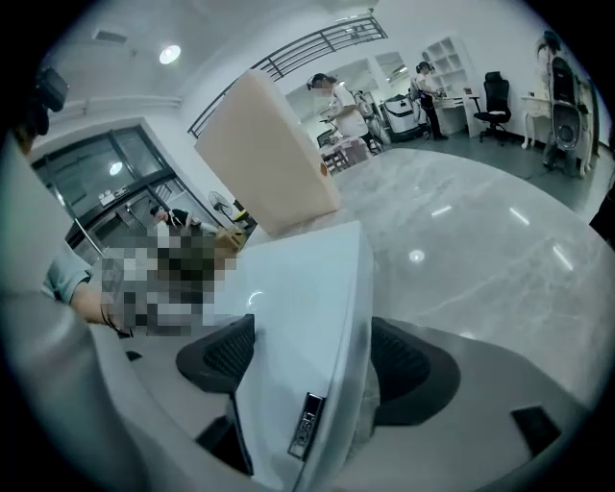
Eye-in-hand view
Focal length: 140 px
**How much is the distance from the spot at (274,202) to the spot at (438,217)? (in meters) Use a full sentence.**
The 3D distance between the spot at (274,202) and the spot at (438,217) comes to 0.316 m.

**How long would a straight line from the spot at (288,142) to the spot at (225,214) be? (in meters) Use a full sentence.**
The Euclidean distance from the spot at (288,142) to the spot at (225,214) measures 3.722 m.

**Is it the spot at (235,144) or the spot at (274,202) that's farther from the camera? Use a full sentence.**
Seen from the camera, of the spot at (235,144) and the spot at (274,202) the further one is the spot at (274,202).

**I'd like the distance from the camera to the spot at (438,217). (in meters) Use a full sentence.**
Looking through the camera, the spot at (438,217) is about 0.152 m away.

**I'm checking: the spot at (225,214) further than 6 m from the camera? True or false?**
False.

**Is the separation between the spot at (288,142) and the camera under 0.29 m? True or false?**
True.

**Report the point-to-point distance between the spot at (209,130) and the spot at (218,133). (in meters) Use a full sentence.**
Going straight from the spot at (209,130) to the spot at (218,133) covers 0.030 m.

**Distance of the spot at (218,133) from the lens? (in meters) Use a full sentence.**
From the lens, the spot at (218,133) is about 0.224 m away.

